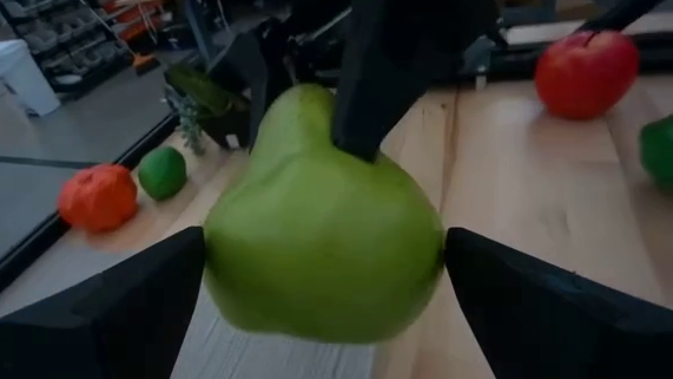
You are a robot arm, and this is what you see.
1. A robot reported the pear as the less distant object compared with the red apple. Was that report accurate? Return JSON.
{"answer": "yes"}
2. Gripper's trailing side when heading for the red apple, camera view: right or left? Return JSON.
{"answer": "left"}
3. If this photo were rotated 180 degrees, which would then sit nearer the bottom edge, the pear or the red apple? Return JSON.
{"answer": "the red apple"}
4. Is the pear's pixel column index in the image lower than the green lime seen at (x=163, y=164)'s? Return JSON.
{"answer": "no"}
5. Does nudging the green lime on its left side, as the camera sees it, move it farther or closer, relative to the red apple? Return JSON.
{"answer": "closer"}
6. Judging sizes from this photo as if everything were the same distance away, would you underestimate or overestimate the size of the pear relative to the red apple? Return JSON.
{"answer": "overestimate"}
